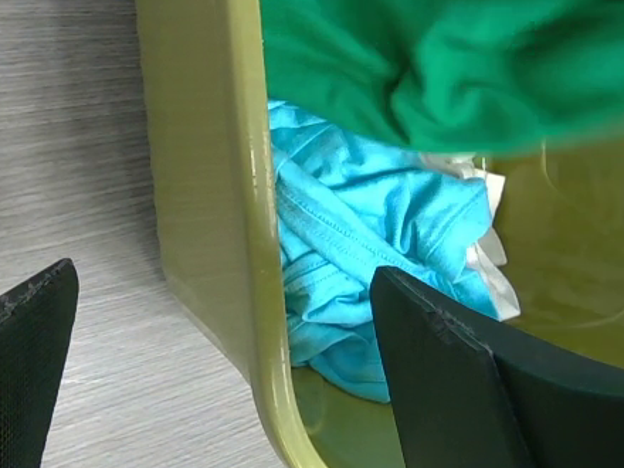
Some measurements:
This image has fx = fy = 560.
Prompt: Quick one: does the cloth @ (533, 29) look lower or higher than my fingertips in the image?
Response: higher

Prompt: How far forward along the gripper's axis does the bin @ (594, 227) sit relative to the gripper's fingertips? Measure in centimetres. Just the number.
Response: 10.6

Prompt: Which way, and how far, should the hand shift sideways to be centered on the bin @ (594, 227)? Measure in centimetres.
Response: 20.3 right

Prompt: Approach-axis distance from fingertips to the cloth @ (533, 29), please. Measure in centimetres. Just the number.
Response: 14.0

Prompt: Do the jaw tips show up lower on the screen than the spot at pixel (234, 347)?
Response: no

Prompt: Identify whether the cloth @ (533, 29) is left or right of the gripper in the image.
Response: right

